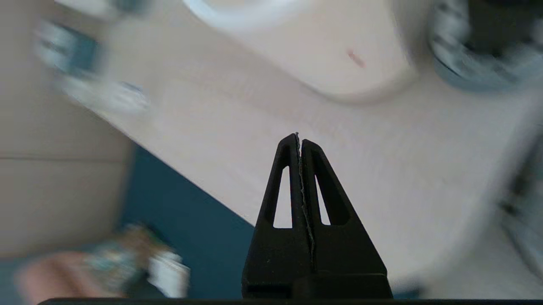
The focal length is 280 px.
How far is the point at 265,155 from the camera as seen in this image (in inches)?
17.46

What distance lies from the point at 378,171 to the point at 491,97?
0.469 ft

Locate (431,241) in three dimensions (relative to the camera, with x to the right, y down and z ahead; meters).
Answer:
(0.188, 0.099, 0.317)

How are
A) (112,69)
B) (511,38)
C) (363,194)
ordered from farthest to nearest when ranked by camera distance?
(112,69), (363,194), (511,38)

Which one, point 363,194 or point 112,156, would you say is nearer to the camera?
point 363,194

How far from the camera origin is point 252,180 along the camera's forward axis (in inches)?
17.67

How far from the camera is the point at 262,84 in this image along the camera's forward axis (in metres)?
0.464

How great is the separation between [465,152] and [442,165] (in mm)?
26

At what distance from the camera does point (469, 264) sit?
0.298 metres

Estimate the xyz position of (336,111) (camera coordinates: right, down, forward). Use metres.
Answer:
(0.094, -0.064, 0.387)

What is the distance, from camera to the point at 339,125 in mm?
382

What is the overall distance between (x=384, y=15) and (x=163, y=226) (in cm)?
104.0

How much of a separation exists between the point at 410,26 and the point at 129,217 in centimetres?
122.7

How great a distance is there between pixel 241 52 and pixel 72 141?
0.910 meters

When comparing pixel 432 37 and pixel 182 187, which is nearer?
pixel 432 37

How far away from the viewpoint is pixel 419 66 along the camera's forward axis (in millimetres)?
334

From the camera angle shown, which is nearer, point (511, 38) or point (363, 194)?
point (511, 38)

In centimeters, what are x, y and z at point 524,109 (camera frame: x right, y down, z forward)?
(26.2, -4.9, 27.8)

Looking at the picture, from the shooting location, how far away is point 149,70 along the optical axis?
0.643 metres

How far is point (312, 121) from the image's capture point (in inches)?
15.97

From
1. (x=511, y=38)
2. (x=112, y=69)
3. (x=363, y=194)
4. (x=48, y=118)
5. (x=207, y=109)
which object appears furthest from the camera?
(x=48, y=118)

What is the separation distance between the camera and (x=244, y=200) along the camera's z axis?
1.485 ft

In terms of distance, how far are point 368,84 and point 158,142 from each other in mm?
457
